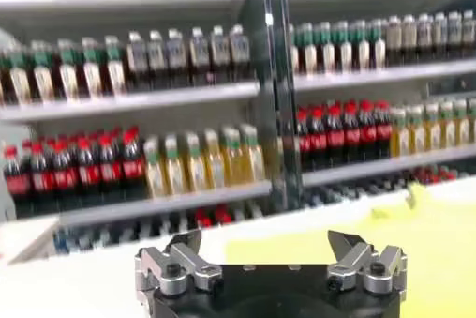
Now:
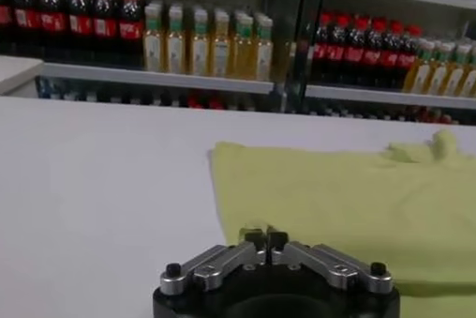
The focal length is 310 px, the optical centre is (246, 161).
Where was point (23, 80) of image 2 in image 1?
[42, 240]
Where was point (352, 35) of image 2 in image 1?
[330, 122]
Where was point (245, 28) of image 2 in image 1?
[233, 141]
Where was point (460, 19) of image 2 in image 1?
[419, 83]
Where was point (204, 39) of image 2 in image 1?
[200, 159]
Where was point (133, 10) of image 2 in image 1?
[133, 150]
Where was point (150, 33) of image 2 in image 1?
[151, 166]
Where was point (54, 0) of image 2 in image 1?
[65, 158]
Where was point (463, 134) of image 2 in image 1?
[459, 189]
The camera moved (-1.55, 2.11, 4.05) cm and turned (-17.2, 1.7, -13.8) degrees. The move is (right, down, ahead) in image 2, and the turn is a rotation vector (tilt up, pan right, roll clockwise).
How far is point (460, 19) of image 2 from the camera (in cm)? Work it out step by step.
In image 1: (419, 83)
Lens distortion: small
With the camera's turn undone = (419, 83) rotated by (17.2, -1.7, 13.8) degrees = (452, 26)
Parallax in x = 452 - 460 = -8 px, too small to triangulate
Depth ≈ 141.3 cm
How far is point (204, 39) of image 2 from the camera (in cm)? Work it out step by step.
In image 1: (200, 159)
Lens distortion: small
With the camera's turn undone = (200, 159) rotated by (17.2, -1.7, 13.8) degrees = (201, 50)
Parallax in y = 50 - 39 = 11 px
Pixels from centre = 50 - 161 = -111 px
Depth = (focal length * move down - pixels from centre * move ahead) / parallax = (310 * 2.11 - (-111) * 4.05) / 11 = (654.1 - (-449.55)) / 11 = 1103.65 / 11 = 100.3 cm
